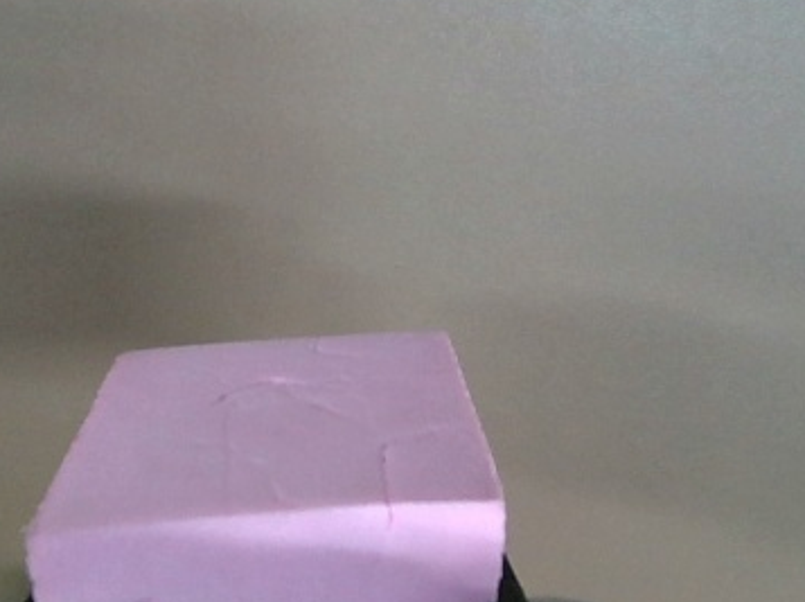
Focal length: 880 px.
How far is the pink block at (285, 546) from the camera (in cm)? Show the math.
True size ≈ 6.3 cm
Opposite edges: (28, 546), (501, 546)
Size in the image = 501 - 28 = 473 px
Distance from the camera = focal length × true size / size in the image = 880 × 6.3 / 473 = 11.7 cm
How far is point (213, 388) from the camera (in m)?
0.150
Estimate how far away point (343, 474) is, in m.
0.121
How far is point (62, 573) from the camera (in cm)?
11.6
